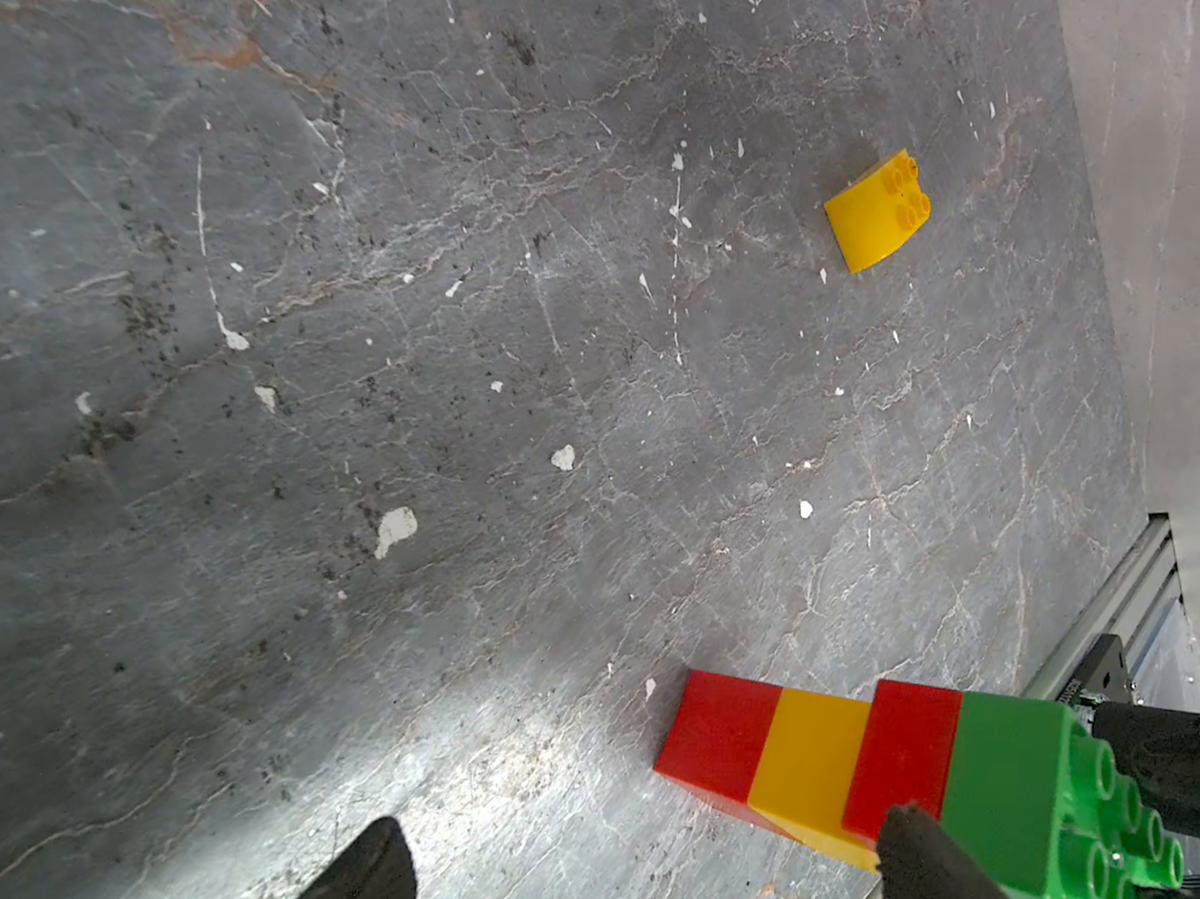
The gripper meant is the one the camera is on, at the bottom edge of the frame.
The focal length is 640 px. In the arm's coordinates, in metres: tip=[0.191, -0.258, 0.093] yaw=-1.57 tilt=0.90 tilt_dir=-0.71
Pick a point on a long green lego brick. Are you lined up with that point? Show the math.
Long green lego brick: pixel (1049, 819)
Going straight down, the gripper lands at: (443, 766)
Error right in the picture ~ 0.065 m
Error up in the picture ~ 0.000 m
Picture right, in the arm's axes = (cos(yaw), sin(yaw)) = (cos(-1.57), sin(-1.57)) = (0.001, -1.000)
Picture up, in the arm's axes = (-sin(yaw), cos(yaw)) = (1.000, 0.001)
Move = error right * picture right + error up * picture up = 0.065 * (0.001, -1.000) + 0.000 * (1.000, 0.001) = (0.000, -0.065) m
Goal = tip + move = (0.191, -0.258) + (0.000, -0.065) = (0.191, -0.323) m
Length of the move = sqrt(0.000**2 + (-0.065)**2) = 0.065 m
Lined up (within 0.02 m)? 0.065 >= 0.02, so no
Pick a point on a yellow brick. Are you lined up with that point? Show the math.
Yellow brick: pixel (814, 740)
Going straight down, the gripper lands at: (443, 766)
Error right in the picture ~ 0.075 m
Error up in the picture ~ 0.004 m
Picture right, in the arm's axes = (cos(yaw), sin(yaw)) = (cos(-1.57), sin(-1.57)) = (0.001, -1.000)
Picture up, in the arm's axes = (-sin(yaw), cos(yaw)) = (1.000, 0.001)
Move = error right * picture right + error up * picture up = 0.075 * (0.001, -1.000) + 0.004 * (1.000, 0.001) = (0.004, -0.075) m
Goal = tip + move = (0.191, -0.258) + (0.004, -0.075) = (0.195, -0.333) m
Length of the move = sqrt(0.004**2 + (-0.075)**2) = 0.075 m
Lined up (within 0.02 m)? 0.075 >= 0.02, so no
